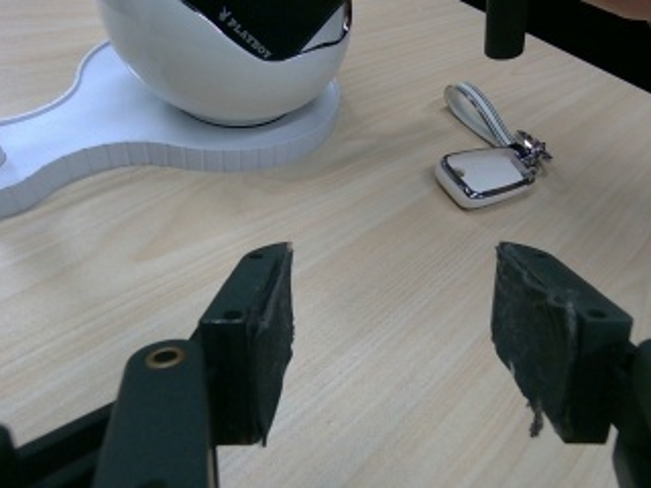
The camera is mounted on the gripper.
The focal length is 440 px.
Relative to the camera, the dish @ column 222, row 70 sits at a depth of 21.7 cm.
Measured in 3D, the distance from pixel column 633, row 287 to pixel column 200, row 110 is 26.5 cm.
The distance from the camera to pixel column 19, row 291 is 19.3 cm.
